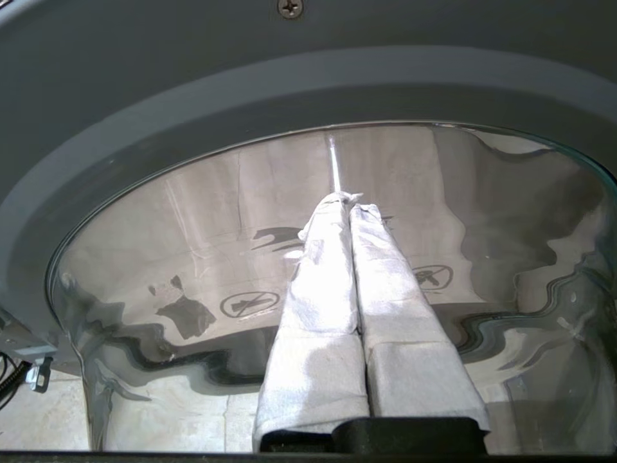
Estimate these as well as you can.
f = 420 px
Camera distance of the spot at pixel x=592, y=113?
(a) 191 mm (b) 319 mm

a

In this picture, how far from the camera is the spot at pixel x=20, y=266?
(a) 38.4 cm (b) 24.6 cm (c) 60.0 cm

b

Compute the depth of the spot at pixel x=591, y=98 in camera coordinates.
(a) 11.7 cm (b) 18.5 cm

b

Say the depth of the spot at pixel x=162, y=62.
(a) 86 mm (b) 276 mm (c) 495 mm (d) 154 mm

d

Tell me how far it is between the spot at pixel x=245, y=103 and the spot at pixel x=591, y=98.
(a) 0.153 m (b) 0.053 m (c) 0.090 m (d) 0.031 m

a

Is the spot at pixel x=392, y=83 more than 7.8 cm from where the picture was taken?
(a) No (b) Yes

b

